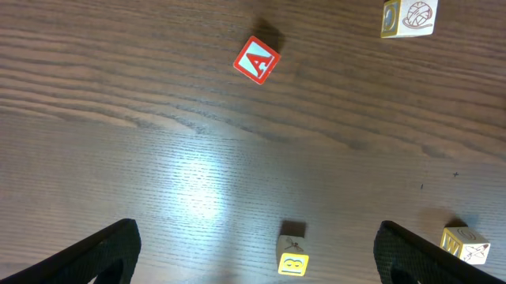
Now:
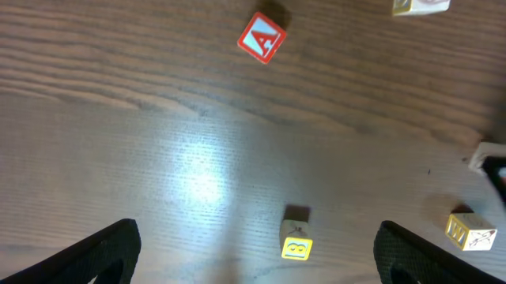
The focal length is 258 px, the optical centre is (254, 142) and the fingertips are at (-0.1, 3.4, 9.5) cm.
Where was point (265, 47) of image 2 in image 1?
[259, 68]
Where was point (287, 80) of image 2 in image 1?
[282, 99]
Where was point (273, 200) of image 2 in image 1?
[270, 216]
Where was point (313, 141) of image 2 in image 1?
[308, 157]
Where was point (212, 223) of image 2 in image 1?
[209, 239]
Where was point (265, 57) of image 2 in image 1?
[260, 78]
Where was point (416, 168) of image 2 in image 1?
[408, 183]
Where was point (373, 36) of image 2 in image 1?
[364, 57]
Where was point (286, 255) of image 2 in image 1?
[283, 271]
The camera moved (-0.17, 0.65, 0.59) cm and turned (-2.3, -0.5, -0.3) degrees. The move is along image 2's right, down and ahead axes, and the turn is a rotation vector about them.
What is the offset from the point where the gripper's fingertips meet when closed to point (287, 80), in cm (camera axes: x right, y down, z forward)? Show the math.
Same point in image 1: (282, 99)
Lens distortion: small
With the camera's turn undone = (282, 99) rotated by (2.3, 0.5, 0.3) degrees = (285, 88)
Shift in y = 88 - 80 = 8 px, too small to triangulate
Estimated depth ≈ 24.7 cm
Right of the camera = (x - centre x) × depth / focal length = (287 - 254) × 24.7 / 258 = 3.2 cm
Down from the camera = (y - centre y) × depth / focal length = (80 - 142) × 24.7 / 258 = -5.9 cm
From the fingertips = (right, down, depth) - fingertips = (3.2, -5.9, 24.7) - (-0.1, 3.4, 9.5) = (3.3, -9.3, 15.2) cm
Between the fingers? no
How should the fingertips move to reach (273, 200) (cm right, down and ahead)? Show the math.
Same point in image 1: (270, 216)
Lens distortion: small
With the camera's turn undone = (270, 216) rotated by (2.3, 0.5, 0.3) degrees = (272, 205)
Shift in y = 205 - 200 = 5 px, too small to triangulate
Estimated depth ≈ 29.4 cm
Right of the camera = (x - centre x) × depth / focal length = (273 - 254) × 29.4 / 258 = 2.2 cm
Down from the camera = (y - centre y) × depth / focal length = (200 - 142) × 29.4 / 258 = 6.6 cm
From the fingertips = (right, down, depth) - fingertips = (2.2, 6.6, 29.4) - (-0.1, 3.4, 9.5) = (2.3, 3.2, 19.9) cm
Between the fingers? no
